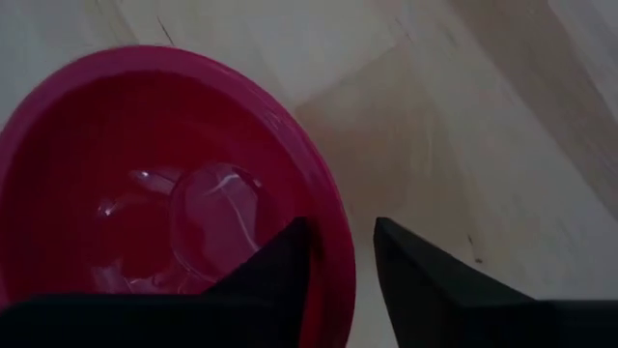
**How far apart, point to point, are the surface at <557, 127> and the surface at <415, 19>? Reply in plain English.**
The direct distance between the surface at <557, 127> and the surface at <415, 19> works out to 6.2 centimeters.

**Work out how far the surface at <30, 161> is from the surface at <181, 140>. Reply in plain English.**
The Euclidean distance from the surface at <30, 161> to the surface at <181, 140> measures 4.7 centimeters.

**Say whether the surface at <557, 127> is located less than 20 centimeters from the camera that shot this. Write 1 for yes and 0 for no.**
1

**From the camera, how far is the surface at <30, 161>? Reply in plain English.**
Measured from the camera, the surface at <30, 161> is 10.1 centimeters away.

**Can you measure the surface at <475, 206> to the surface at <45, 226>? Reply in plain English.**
As the crow flies, the surface at <475, 206> to the surface at <45, 226> is 15.6 centimeters.

